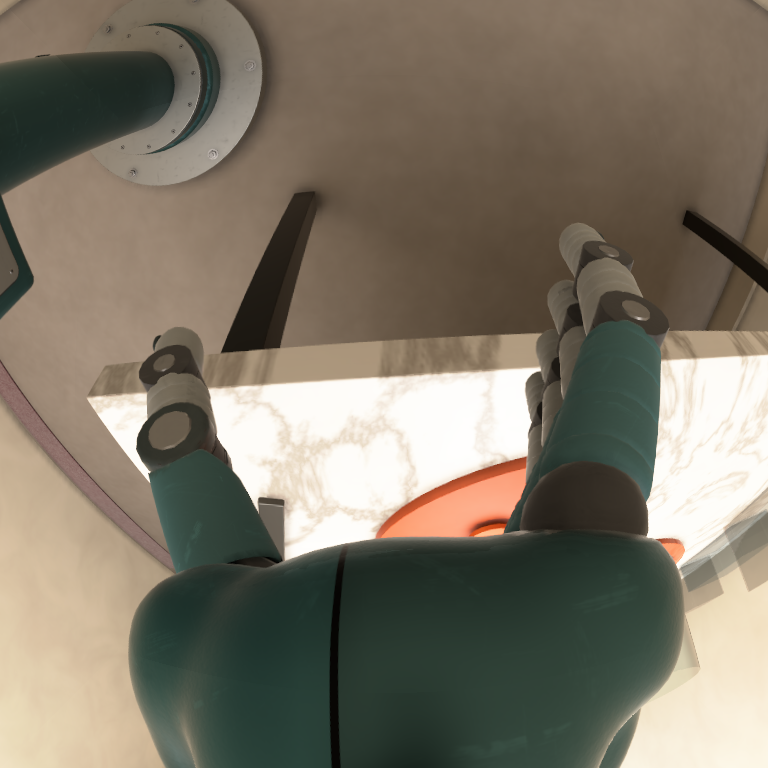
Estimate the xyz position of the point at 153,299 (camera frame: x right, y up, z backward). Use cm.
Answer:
(-67.5, 24.7, -99.9)

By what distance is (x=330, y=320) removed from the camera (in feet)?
3.615

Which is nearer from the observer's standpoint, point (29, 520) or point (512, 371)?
point (512, 371)

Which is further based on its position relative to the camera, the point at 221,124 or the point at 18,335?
the point at 18,335

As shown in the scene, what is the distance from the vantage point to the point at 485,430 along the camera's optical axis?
0.301 m

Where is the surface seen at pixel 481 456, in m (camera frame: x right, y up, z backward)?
(0.083, -0.062, -0.325)

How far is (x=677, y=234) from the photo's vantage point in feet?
2.997

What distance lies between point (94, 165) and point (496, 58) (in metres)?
0.994

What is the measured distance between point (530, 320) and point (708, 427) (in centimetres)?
84.1

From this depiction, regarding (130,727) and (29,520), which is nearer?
(29,520)

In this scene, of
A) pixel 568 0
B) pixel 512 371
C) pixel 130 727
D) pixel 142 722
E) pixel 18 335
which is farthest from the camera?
pixel 142 722

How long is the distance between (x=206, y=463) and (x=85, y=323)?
4.395 feet

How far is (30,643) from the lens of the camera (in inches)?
40.90

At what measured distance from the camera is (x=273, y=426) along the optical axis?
284 millimetres

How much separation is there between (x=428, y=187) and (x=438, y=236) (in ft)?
0.440

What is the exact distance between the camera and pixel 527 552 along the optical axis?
3.7 centimetres

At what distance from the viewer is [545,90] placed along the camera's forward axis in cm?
67.1

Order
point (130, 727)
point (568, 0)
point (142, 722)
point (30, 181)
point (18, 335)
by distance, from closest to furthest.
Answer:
point (568, 0)
point (30, 181)
point (18, 335)
point (130, 727)
point (142, 722)

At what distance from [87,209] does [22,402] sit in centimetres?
108.7

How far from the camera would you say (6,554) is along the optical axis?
1086 millimetres

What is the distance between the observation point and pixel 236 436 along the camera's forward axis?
0.290 m

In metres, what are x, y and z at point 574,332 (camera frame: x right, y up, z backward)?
(0.058, 0.016, -0.109)

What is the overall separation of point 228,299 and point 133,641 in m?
1.100
